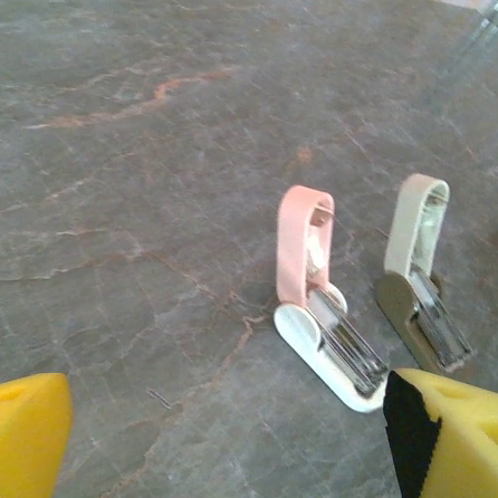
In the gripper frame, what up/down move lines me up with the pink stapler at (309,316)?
0.052 m down
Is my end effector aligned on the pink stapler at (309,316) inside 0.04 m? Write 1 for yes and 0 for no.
0
